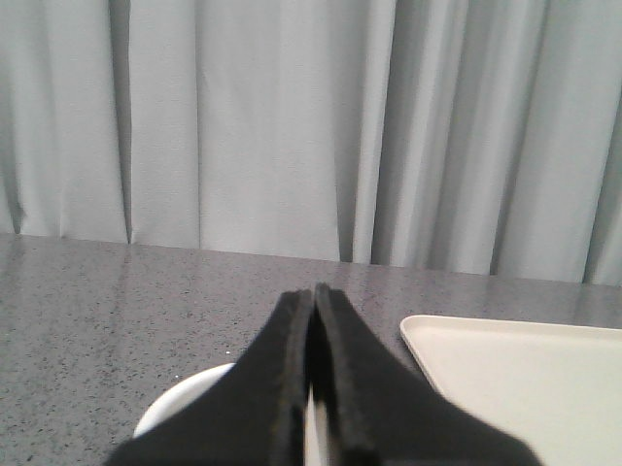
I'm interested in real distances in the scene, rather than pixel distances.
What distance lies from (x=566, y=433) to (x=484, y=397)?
0.05m

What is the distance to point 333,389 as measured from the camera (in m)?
0.08

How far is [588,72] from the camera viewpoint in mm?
636

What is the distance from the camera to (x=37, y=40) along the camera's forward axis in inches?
22.68

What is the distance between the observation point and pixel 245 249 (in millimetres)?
649

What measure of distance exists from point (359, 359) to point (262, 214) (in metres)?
0.56

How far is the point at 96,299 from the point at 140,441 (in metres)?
0.43

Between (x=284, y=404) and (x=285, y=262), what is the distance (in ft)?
1.81

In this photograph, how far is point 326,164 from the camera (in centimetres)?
62.8

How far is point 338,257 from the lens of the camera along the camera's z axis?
0.66 meters

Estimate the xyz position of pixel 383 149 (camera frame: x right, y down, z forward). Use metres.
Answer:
(0.099, -0.085, 0.661)

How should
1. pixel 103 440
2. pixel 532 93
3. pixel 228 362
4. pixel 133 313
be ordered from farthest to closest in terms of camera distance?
pixel 532 93, pixel 133 313, pixel 228 362, pixel 103 440

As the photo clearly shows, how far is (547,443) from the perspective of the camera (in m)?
0.30

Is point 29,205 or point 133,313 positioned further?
point 29,205

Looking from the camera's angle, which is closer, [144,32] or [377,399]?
[377,399]

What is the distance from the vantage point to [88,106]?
58.4cm

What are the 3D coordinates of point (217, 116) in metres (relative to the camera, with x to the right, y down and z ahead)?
(-0.123, -0.124, 0.619)

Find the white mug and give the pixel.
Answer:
(184,402)
